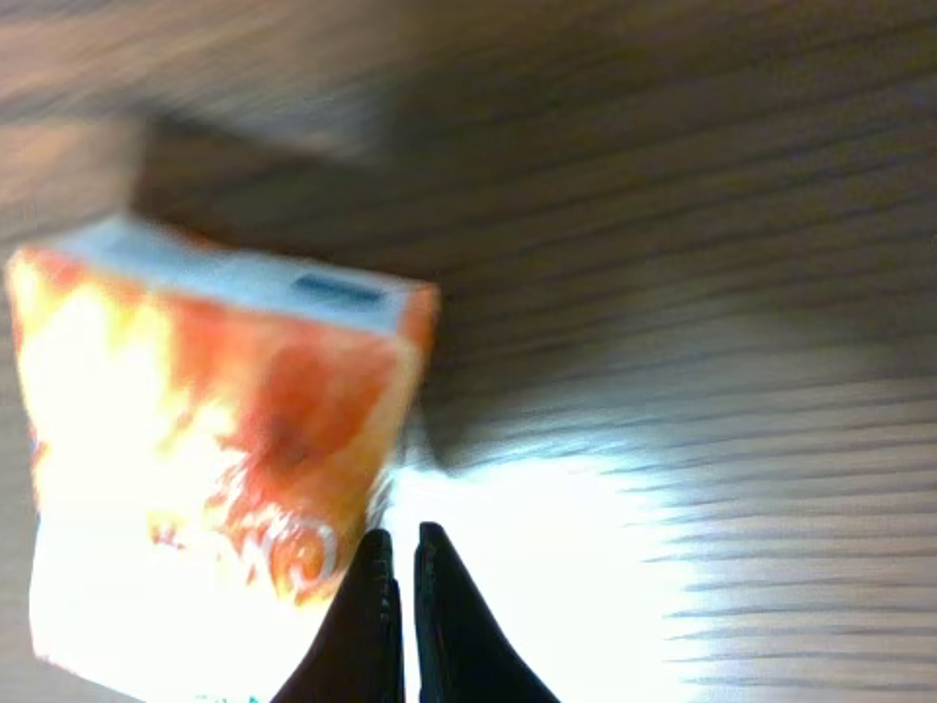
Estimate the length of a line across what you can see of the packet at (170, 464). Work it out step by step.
Real span ≈ 5.4 cm
Endpoints: (31, 433), (373, 511)
Apparent span = √((373 - 31)² + (511 - 433)²) = 351 px
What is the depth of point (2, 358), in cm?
12.1
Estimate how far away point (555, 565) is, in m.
0.112
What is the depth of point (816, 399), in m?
0.092
